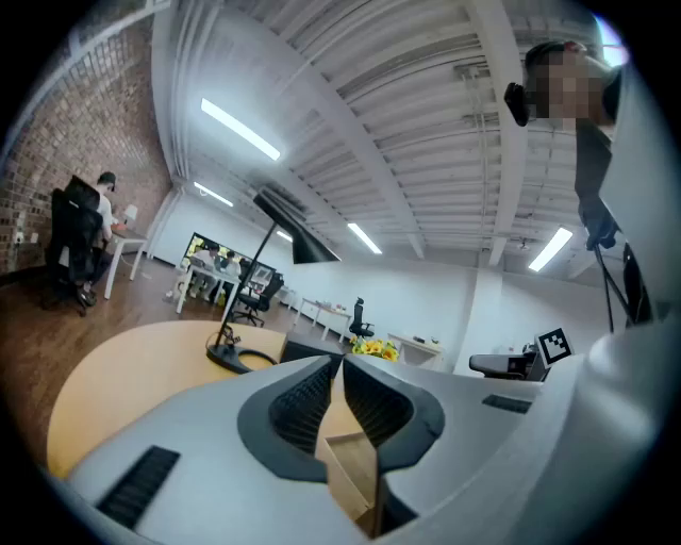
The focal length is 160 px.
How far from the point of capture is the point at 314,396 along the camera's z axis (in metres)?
0.08

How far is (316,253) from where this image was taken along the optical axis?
0.46 meters

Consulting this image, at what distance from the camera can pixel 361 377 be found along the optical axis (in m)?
0.08

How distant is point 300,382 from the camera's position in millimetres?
67

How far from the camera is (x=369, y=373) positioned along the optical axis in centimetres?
7.5

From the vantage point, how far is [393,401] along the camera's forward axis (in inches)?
2.29

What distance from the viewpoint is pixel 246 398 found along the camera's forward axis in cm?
4.7

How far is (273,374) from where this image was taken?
0.07 metres

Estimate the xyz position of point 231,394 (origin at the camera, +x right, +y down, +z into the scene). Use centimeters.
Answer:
(-4.4, 5.1, 4.8)

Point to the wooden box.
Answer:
(356, 468)
